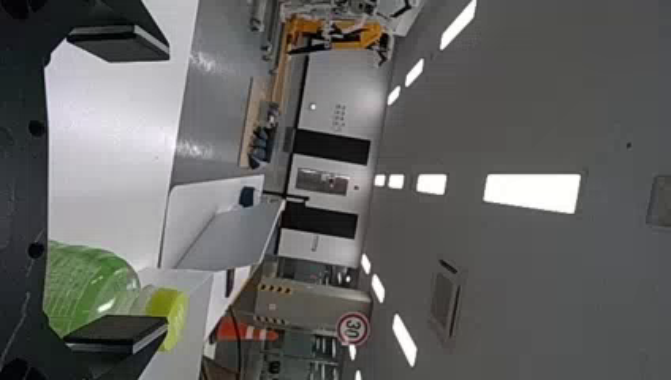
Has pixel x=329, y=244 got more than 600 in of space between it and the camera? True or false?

False.

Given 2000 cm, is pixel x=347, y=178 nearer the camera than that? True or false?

True.

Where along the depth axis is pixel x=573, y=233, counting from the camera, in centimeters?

Approximately 209.6 cm.

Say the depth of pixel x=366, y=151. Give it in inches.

Approximately 323.8 in.

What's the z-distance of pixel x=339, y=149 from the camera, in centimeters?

Approximately 793.5 cm.

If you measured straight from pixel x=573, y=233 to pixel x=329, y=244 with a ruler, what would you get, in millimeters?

Approximately 6355 mm.

